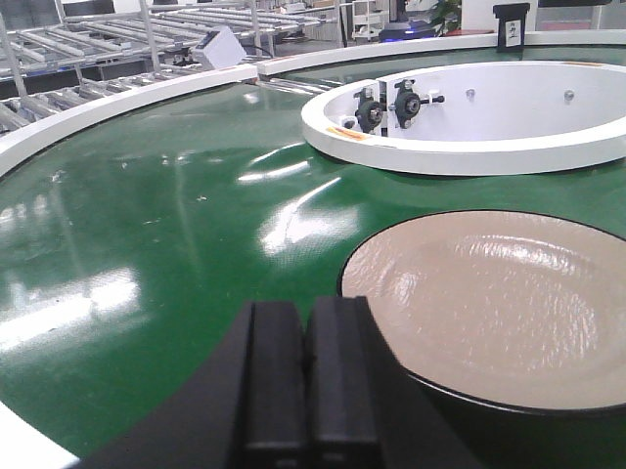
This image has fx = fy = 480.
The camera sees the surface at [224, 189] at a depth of 63.5 cm.
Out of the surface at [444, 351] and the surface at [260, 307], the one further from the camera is the surface at [444, 351].
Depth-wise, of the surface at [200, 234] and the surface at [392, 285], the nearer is the surface at [392, 285].
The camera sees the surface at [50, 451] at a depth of 27.2 cm.
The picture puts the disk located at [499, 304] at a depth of 31.8 cm.
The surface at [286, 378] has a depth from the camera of 9.0 cm.
